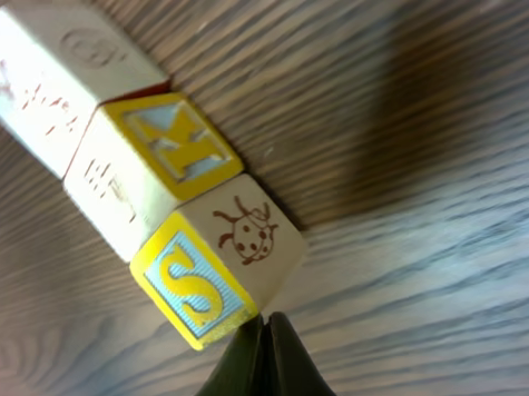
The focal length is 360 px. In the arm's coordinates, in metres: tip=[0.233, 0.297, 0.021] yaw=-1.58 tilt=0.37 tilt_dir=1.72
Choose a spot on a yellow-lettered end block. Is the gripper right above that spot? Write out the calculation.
Yellow-lettered end block: pixel (188, 154)
Spot straight below the gripper: (296, 263)
Offset right in the image ≈ -0.027 m
Offset up in the image ≈ 0.040 m
Image right, in the arm's axes = (cos(yaw), sin(yaw)) = (cos(-1.58), sin(-1.58)) = (-0.009, -1.000)
Image up, in the arm's axes = (-sin(yaw), cos(yaw)) = (1.000, -0.009)
Move = offset right × image right + offset up × image up = -0.027 × (-0.009, -1.000) + 0.040 × (1.000, -0.009) = (0.040, 0.027) m
Target = tip + move = (0.233, 0.297) + (0.040, 0.027) = (0.273, 0.324) m
Distance to move = √(0.040² + 0.027²) = 0.048 m
Lined up (within 0.02 m)? 0.048 ≥ 0.02, so no
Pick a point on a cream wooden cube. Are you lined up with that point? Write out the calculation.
Cream wooden cube: pixel (217, 259)
Spot straight below the gripper: (296, 263)
Offset right in the image ≈ -0.011 m
Offset up in the image ≈ 0.021 m
Image right, in the arm's axes = (cos(yaw), sin(yaw)) = (cos(-1.58), sin(-1.58)) = (-0.009, -1.000)
Image up, in the arm's axes = (-sin(yaw), cos(yaw)) = (1.000, -0.009)
Move = offset right × image right + offset up × image up = -0.011 × (-0.009, -1.000) + 0.021 × (1.000, -0.009) = (0.021, 0.011) m
Target = tip + move = (0.233, 0.297) + (0.021, 0.011) = (0.254, 0.308) m
Distance to move = √(0.021² + 0.011²) = 0.024 m
Lined up (within 0.02 m)? 0.024 ≥ 0.02, so no
